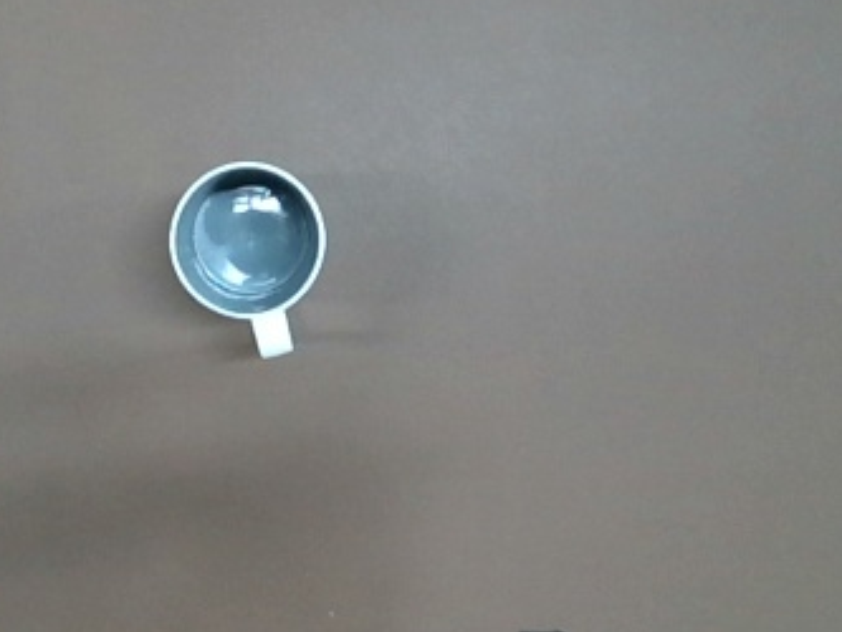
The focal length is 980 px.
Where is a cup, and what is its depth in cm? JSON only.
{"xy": [246, 228], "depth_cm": 60.2}
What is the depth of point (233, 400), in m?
0.618
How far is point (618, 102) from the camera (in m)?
0.604
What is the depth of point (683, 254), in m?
0.613
